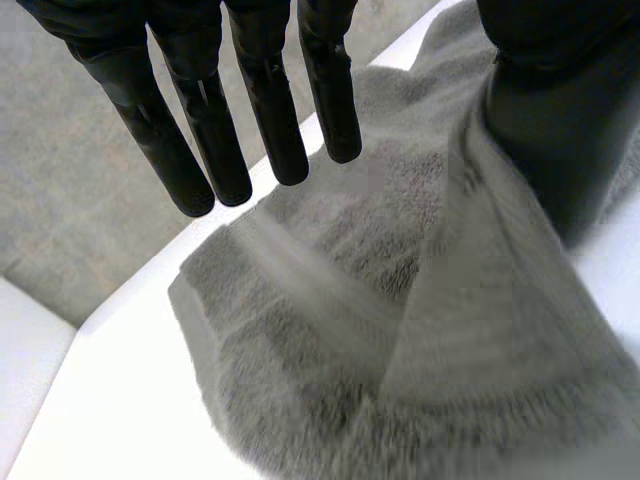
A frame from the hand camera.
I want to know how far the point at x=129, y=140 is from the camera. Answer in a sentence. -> In camera coordinates, the point at x=129, y=140 has a depth of 628 mm.
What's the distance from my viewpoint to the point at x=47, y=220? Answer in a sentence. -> From the look of it, the point at x=47, y=220 is 618 mm from the camera.
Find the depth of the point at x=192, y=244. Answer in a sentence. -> In this image, the depth of the point at x=192, y=244 is roughly 597 mm.
